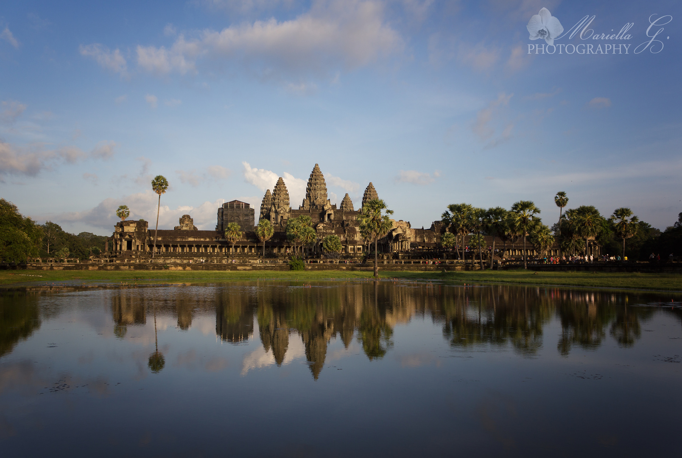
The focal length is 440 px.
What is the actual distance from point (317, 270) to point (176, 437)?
5463 cm

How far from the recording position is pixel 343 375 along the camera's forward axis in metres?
9.57

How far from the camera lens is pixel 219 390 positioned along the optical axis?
8.46 metres

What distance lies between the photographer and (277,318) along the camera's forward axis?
1728 centimetres

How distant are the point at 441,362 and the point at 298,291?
19284mm

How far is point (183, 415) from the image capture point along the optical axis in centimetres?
718

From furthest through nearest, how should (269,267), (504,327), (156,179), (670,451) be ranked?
(156,179)
(269,267)
(504,327)
(670,451)

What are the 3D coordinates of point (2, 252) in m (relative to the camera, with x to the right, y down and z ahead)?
(-32.37, 2.29, 42.00)

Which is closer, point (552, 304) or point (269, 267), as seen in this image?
point (552, 304)

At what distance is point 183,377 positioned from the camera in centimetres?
932

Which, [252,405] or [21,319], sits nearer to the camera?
[252,405]

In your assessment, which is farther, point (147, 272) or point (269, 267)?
point (269, 267)

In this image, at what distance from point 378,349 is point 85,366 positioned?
7.24 m

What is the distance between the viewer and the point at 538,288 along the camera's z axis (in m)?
32.9

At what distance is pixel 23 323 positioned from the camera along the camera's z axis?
15.9 meters

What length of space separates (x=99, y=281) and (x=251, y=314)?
2711 centimetres

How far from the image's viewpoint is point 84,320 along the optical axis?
16688 mm

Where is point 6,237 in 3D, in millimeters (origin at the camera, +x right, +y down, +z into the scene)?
(-32295, 839, 42375)

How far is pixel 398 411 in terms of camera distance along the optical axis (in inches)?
294

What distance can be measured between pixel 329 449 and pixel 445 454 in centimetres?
158

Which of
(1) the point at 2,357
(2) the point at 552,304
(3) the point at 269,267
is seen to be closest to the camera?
(1) the point at 2,357

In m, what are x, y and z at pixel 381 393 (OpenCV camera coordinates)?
(0.76, 3.13, 8.36)

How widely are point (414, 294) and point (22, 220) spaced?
146ft
